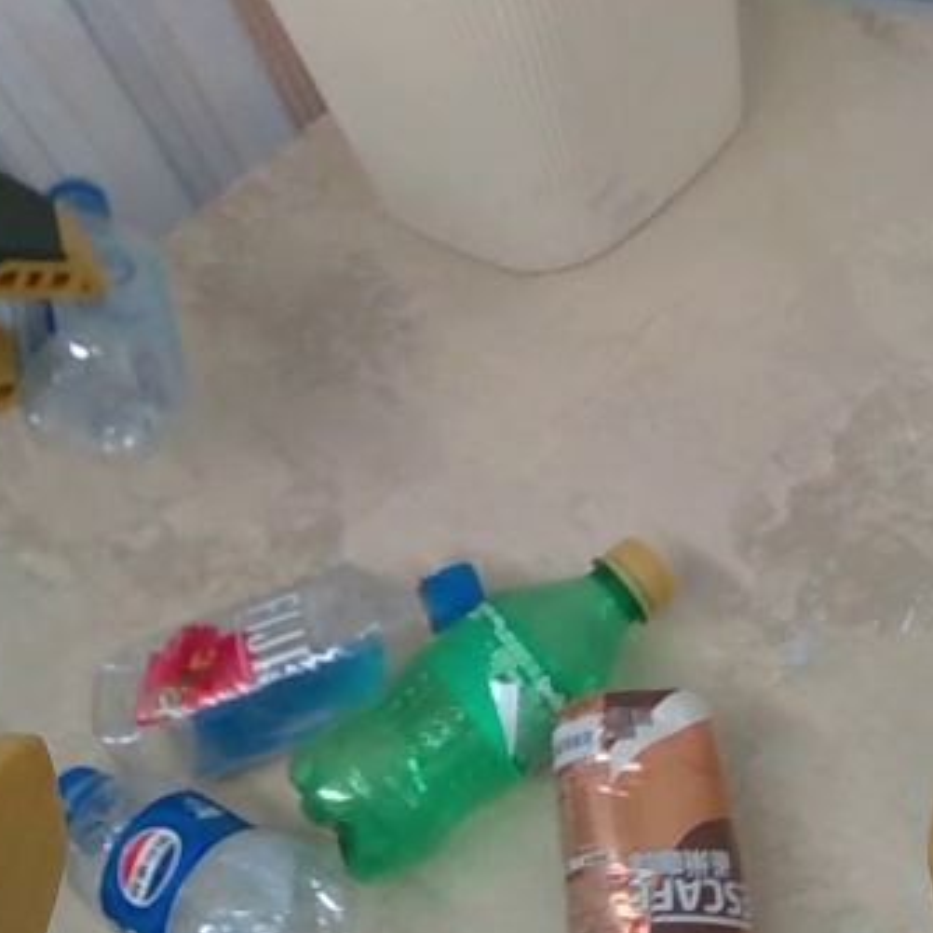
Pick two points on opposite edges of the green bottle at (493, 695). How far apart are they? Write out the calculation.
Real size ≈ 15.5 cm
Opposite edges: (330, 828), (658, 563)
Apparent size = √((658 − 330)² + (828 − 563)²) = 422 px
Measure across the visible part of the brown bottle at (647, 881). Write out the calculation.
Real size ≈ 5.4 cm
Opposite edges: (569, 889), (741, 873)
Apparent size = √((741 − 569)² + (889 − 873)²) = 173 px
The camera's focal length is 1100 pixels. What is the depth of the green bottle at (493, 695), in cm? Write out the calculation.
Depth = focal length × real size ÷ apparent size = 1100 × 15.5 ÷ 422 = 40.4 cm
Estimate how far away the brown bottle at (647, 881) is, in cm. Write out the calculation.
Depth = focal length × real size ÷ apparent size = 1100 × 5.4 ÷ 173 = 34.3 cm
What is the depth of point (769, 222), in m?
0.598
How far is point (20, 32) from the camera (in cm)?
73.0
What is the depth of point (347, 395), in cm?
60.9
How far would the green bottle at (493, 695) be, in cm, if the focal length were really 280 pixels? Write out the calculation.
Depth = focal length × real size ÷ apparent size = 280 × 15.5 ÷ 422 = 10.3 cm
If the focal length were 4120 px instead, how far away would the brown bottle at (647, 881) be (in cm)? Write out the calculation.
Depth = focal length × real size ÷ apparent size = 4120 × 5.4 ÷ 173 = 128.6 cm
